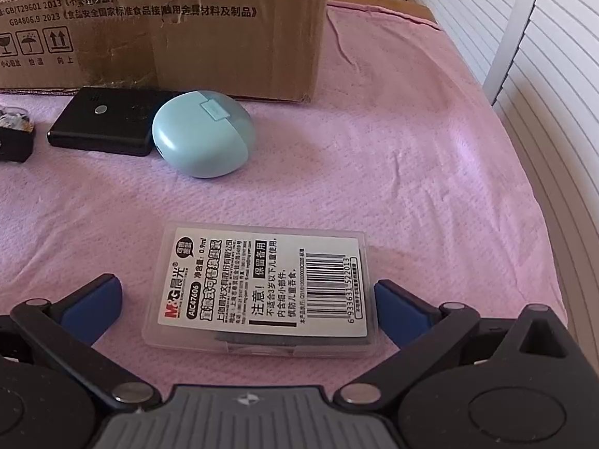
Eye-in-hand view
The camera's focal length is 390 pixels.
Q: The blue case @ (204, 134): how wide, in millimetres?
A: Maybe 49 mm.
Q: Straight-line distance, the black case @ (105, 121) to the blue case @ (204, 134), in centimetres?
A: Around 6.7 cm, point to point.
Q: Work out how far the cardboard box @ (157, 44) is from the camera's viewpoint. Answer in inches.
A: Roughly 8.3 in.
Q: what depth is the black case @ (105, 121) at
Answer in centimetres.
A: Roughly 21.0 cm.
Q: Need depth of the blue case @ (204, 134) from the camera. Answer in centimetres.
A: 18.7 cm or so.
